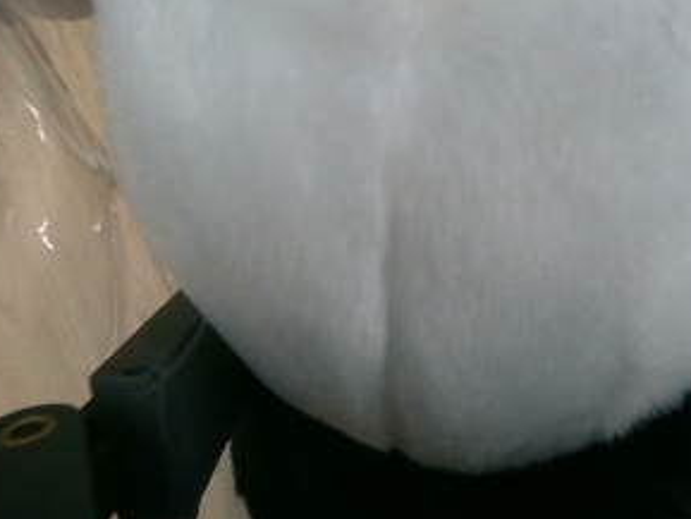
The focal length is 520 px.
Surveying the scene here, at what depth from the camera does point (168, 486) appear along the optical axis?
68mm

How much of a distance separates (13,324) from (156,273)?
6.5 centimetres

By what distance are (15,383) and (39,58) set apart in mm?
155

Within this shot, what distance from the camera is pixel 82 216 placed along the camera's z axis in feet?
0.855

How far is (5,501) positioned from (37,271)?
0.753ft

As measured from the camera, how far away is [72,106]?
26.6cm

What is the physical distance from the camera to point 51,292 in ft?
0.835

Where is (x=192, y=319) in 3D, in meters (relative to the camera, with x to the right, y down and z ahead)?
(-0.022, 0.009, 0.079)

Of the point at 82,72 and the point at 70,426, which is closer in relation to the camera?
the point at 70,426

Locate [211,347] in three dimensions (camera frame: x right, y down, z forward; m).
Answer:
(-0.019, 0.013, 0.077)

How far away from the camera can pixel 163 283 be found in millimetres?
262

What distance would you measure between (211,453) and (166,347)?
0.018 metres

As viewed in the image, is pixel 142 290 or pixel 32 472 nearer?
pixel 32 472

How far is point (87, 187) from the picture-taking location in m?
0.262

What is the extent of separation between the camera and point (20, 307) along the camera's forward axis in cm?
25.2

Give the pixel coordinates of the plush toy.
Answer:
(438, 214)

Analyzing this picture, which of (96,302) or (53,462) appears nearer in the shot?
(53,462)

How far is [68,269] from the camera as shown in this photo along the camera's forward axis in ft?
0.843
